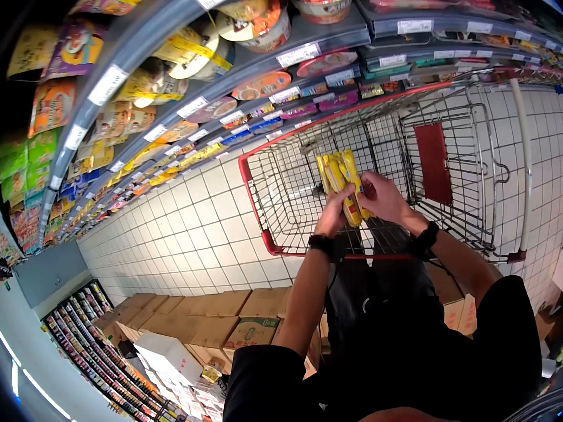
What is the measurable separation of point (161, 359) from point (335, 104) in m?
2.031

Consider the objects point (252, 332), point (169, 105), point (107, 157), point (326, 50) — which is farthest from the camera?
point (252, 332)

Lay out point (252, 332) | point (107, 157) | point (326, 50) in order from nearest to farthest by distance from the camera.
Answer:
1. point (326, 50)
2. point (107, 157)
3. point (252, 332)

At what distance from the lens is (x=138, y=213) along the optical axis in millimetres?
2031

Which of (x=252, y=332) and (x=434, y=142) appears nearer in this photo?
(x=434, y=142)

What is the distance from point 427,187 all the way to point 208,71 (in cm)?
77.8

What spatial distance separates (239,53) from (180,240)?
6.179 ft

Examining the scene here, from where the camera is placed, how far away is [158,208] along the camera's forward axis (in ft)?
6.251

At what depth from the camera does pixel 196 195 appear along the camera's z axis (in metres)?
1.733

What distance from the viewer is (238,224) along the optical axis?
1.693m

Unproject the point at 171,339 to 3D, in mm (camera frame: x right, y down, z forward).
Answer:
(-867, 989, 1309)

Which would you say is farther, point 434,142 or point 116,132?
point 434,142

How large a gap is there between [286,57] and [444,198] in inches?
25.04

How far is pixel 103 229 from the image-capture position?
92.52 inches

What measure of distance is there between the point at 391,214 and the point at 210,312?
1.770 meters

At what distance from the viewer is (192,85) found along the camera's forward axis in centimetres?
46.8

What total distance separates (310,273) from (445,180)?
0.516 m

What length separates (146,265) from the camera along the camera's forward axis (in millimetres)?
2214

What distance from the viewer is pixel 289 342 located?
1.195ft

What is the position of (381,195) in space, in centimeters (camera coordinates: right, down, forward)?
(21.4, -3.3, 43.0)

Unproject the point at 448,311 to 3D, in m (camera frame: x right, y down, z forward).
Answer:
(1.028, 0.637, 0.949)

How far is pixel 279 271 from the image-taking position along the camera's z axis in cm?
171.4

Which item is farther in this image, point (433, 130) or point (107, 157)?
point (107, 157)
